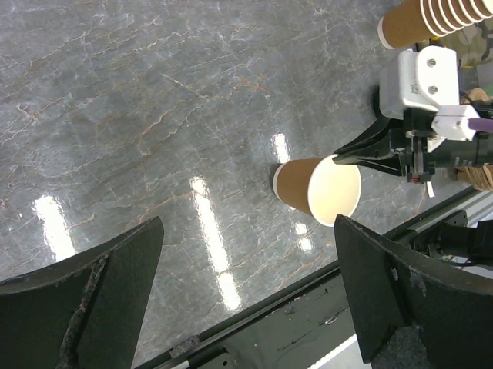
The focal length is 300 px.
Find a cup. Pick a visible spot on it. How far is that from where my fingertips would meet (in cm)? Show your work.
Where the fingertips would meet: at (247, 223), depth ≈ 14.9 cm
Cup: at (320, 187), depth ≈ 40.9 cm
Ahead = object depth − fingertip depth = 40.9 − 14.9 = 26.0 cm
Right of the fingertips ≈ 9.6 cm
Down from the fingertips ≈ -1.5 cm
Distance = √(ahead² + right² + down²) = √(26.0² + 9.6² + (-1.5)²) = 27.8 cm
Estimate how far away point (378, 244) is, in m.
0.103
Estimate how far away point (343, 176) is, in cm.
38.6
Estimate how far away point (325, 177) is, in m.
0.391
